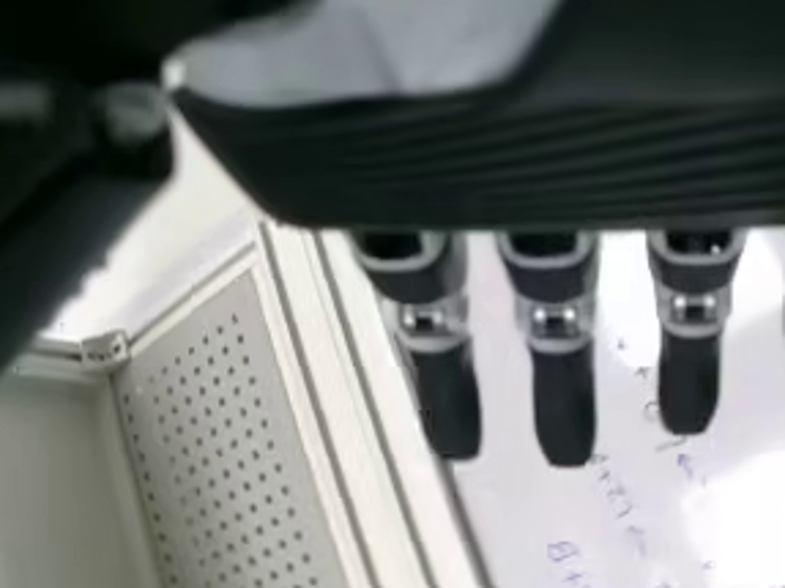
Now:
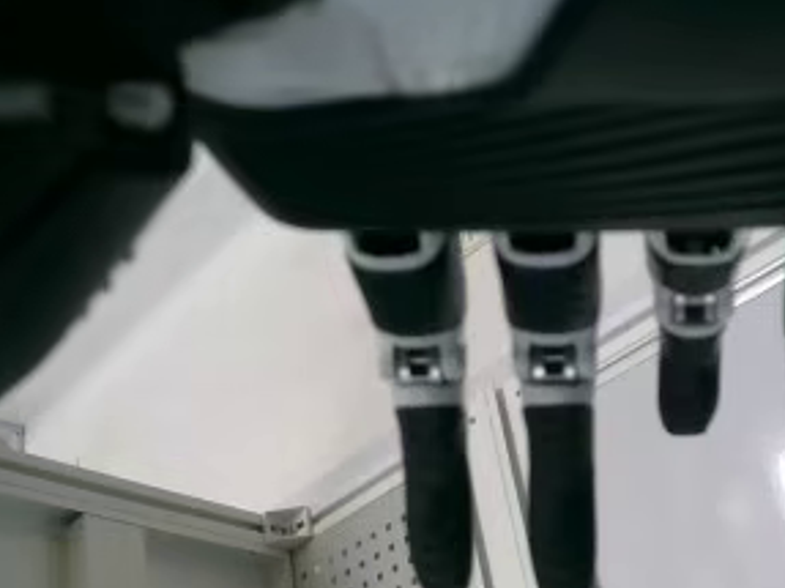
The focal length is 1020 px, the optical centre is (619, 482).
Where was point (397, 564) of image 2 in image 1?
[218, 377]
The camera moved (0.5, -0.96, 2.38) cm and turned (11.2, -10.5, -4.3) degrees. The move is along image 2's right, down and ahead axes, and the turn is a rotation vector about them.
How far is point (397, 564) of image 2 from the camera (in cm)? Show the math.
Match in image 1: (218, 377)
Lens distortion: too large to triangulate
Depth by eye ≈ 67.3 cm
